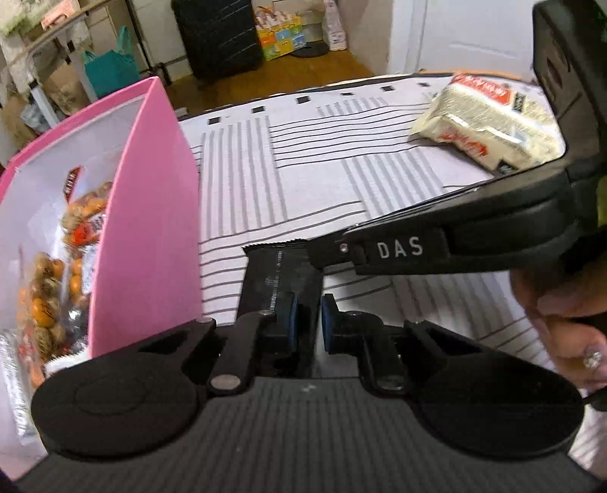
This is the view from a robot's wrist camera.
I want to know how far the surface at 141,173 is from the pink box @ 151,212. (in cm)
2.2
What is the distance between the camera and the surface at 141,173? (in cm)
13.4
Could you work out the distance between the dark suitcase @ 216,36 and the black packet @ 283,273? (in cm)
133.5
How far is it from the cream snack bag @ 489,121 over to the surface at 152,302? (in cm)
29.8
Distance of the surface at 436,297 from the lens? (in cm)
17.3
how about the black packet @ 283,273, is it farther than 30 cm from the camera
no
